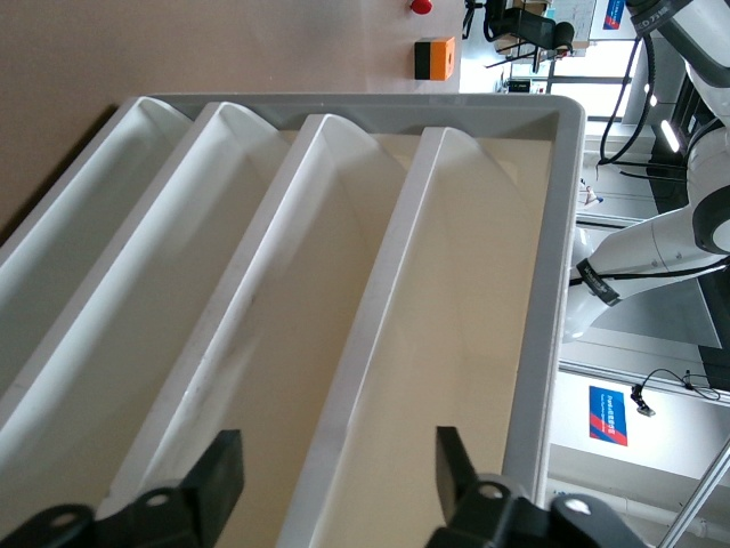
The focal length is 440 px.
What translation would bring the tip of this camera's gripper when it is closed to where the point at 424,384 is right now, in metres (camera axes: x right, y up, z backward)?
(0.034, 0.018, -0.022)

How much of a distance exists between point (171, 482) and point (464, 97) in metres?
0.213

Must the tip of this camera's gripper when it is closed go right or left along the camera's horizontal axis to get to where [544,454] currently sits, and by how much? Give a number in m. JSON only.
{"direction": "right", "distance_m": 0.064}

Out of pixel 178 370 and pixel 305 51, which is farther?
pixel 305 51

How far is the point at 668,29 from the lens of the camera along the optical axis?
0.400m

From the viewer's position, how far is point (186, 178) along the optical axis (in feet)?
0.797

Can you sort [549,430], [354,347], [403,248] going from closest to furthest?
[549,430] → [354,347] → [403,248]

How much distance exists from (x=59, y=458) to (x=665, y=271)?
0.710 metres

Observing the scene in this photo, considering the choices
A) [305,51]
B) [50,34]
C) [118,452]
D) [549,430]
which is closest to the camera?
[549,430]

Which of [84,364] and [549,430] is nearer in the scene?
[549,430]

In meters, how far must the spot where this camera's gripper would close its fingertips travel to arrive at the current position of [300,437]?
0.047

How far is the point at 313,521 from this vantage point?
0.459 ft

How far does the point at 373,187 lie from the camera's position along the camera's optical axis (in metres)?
0.259

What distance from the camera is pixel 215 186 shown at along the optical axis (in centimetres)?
26.3

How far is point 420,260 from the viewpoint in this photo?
0.653 feet

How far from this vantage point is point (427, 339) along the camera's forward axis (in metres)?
0.192

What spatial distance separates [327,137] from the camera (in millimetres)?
244

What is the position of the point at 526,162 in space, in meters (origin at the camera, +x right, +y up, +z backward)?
(0.081, 0.059, -0.225)

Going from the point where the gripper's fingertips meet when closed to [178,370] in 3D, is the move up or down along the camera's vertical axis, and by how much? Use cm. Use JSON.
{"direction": "up", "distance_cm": 2.6}

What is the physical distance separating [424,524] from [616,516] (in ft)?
0.293

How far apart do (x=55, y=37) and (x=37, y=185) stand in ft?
0.275

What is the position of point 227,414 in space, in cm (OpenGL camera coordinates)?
(-6.0, -5.8, -18.8)

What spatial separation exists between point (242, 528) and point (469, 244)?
16.0 cm

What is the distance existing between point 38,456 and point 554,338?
21.8 centimetres

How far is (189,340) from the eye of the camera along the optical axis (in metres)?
0.182

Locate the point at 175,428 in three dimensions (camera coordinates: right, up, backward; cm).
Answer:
(-7.5, -5.8, -17.0)
